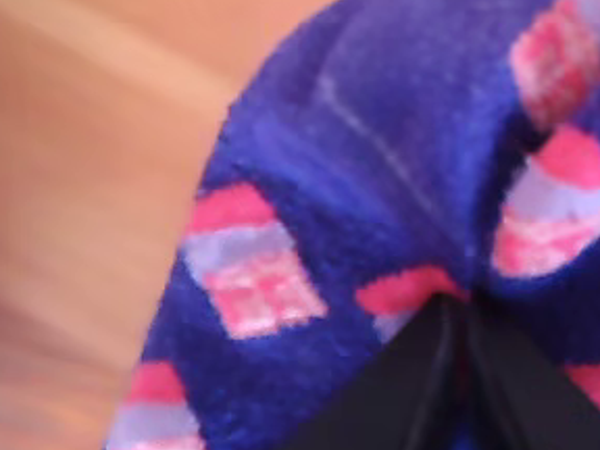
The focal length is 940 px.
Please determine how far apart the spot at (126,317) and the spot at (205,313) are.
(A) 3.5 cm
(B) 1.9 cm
B
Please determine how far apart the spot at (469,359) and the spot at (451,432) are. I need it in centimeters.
1.0 cm.
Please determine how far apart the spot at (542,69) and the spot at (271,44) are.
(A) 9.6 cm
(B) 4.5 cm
B
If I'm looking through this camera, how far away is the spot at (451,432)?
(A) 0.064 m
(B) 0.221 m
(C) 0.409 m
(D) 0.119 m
D
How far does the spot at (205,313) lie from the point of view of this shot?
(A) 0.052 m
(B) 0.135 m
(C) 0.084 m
B
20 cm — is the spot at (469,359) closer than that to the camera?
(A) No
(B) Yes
B
